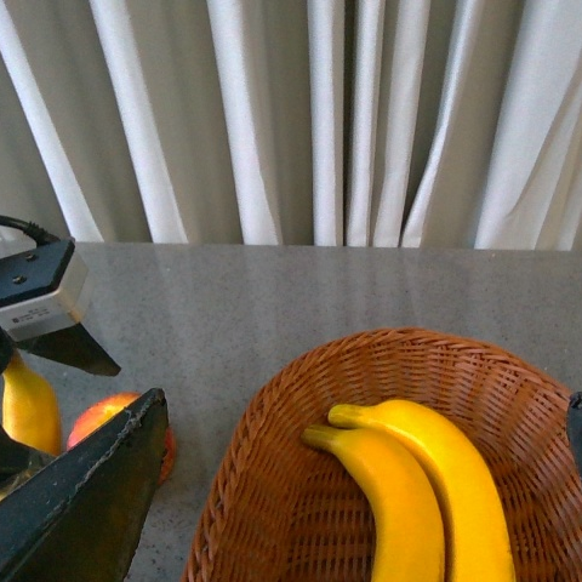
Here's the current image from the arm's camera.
What distance lies between the brown woven wicker basket at (287, 515) and the tips of the gripper, in centimeters?
24.4 cm
